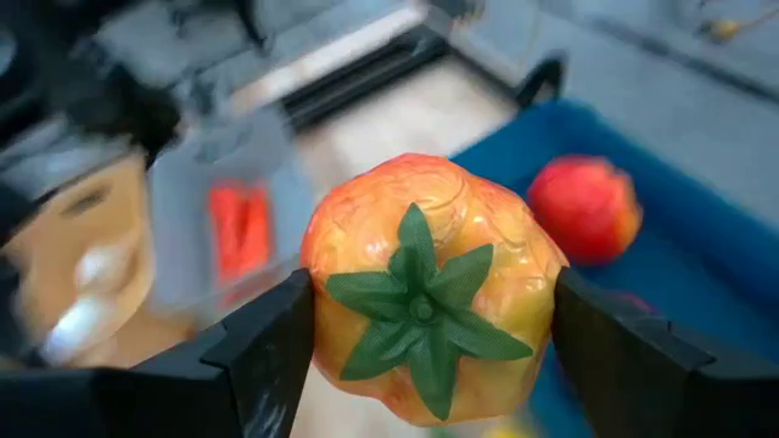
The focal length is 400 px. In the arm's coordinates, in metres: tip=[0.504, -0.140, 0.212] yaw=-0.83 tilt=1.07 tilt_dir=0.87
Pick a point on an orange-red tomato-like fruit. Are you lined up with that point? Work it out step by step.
Orange-red tomato-like fruit: at (425, 292)
Spot straight below the gripper: (434, 289)
Gap right in the image: about 0.000 m
Gap up in the image: about -0.008 m
Image right, in the arm's axes = (cos(yaw), sin(yaw)) = (cos(-0.83), sin(-0.83)) = (0.675, -0.738)
Image up, in the arm's axes = (-sin(yaw), cos(yaw)) = (0.738, 0.675)
Move = gap right * image right + gap up * image up = 0.000 * (0.675, -0.738) + (-0.008) * (0.738, 0.675) = (-0.006, -0.005) m
New position = tip + move = (0.504, -0.140) + (-0.006, -0.005) = (0.498, -0.145) m
Length of the move = sqrt((-0.006)^2 + (-0.005)^2) = 0.008 m
Lined up (within 0.02 m)? 0.008 < 0.02, so yes
